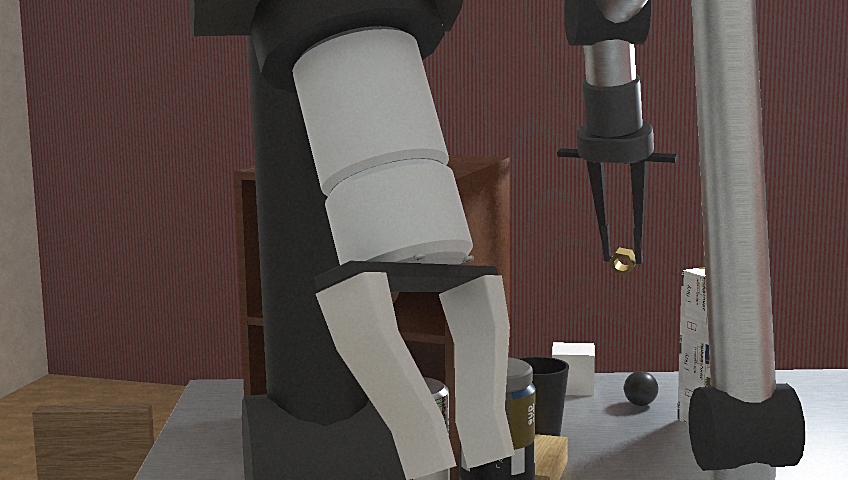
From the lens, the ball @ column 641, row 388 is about 1.36 m away.
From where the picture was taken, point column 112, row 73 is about 4.26 m away.
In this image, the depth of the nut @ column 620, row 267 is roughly 1.32 m.
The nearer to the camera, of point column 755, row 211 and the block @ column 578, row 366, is point column 755, row 211.
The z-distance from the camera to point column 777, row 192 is 3.68 m.
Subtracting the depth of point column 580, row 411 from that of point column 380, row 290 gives -0.91 m.
